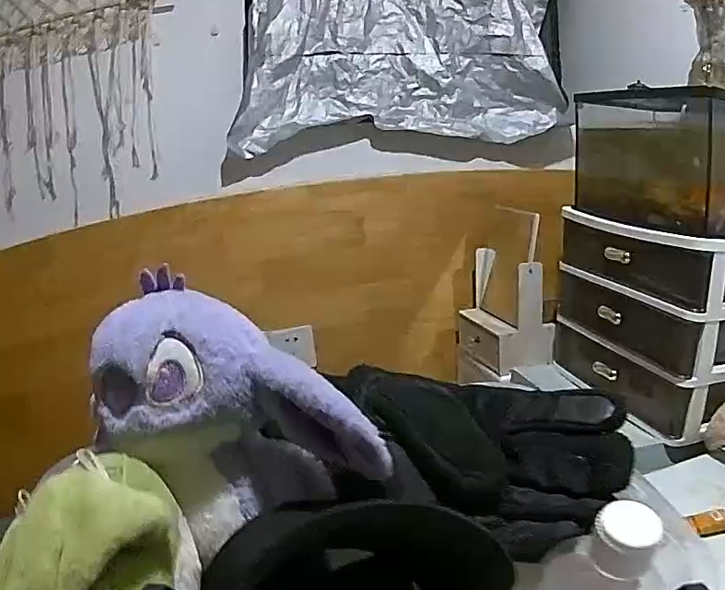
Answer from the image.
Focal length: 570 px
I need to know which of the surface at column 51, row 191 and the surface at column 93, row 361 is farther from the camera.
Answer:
the surface at column 51, row 191
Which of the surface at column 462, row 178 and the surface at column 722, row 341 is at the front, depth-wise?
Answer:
the surface at column 722, row 341
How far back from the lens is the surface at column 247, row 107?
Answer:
978 millimetres
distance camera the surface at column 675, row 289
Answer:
651 millimetres
